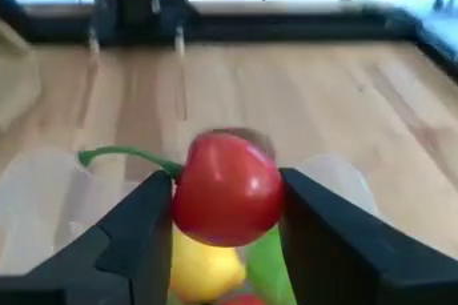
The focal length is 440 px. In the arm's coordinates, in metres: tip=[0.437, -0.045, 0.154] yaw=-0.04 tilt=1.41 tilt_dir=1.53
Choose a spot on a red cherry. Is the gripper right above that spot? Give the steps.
Red cherry: at (224, 187)
Going straight down, the gripper lands at: (229, 189)
Gap right in the picture: about -0.003 m
Gap up in the picture: about -0.011 m
Picture right, in the arm's axes = (cos(yaw), sin(yaw)) = (cos(-0.04), sin(-0.04)) = (0.999, -0.040)
Picture up, in the arm's axes = (-sin(yaw), cos(yaw)) = (0.040, 0.999)
Move = gap right * picture right + gap up * picture up = -0.003 * (0.999, -0.040) + (-0.011) * (0.040, 0.999) = (-0.003, -0.011) m
New position = tip + move = (0.437, -0.045) + (-0.003, -0.011) = (0.434, -0.056) m
Distance to move = sqrt((-0.003)^2 + (-0.011)^2) = 0.011 m
Lined up (within 0.02 m)? 0.011 < 0.02, so yes
